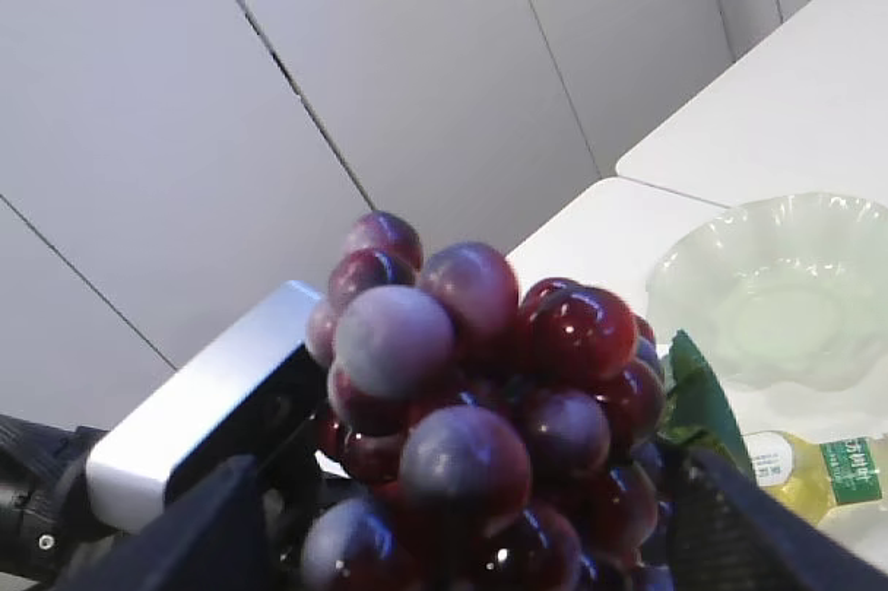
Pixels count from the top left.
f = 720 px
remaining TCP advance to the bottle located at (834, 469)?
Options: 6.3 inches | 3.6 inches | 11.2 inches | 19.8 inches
11.2 inches
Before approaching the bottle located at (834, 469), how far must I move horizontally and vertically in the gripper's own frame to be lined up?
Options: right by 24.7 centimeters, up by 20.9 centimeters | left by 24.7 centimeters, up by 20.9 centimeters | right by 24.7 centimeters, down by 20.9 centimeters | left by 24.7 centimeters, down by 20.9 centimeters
right by 24.7 centimeters, down by 20.9 centimeters
